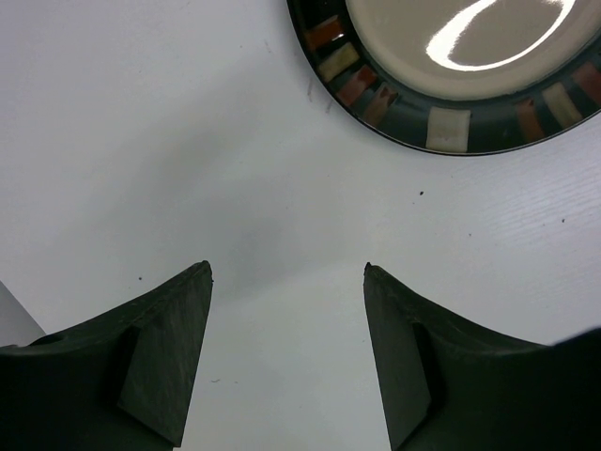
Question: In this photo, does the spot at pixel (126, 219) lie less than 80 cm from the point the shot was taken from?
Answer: yes

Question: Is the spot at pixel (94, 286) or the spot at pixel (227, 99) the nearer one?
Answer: spot at pixel (227, 99)

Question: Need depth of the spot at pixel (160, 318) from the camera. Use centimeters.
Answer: 9.6

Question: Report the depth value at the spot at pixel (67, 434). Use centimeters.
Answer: 6.3

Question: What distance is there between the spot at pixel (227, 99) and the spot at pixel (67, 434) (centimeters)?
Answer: 23.3

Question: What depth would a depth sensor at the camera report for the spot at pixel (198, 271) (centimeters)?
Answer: 13.4

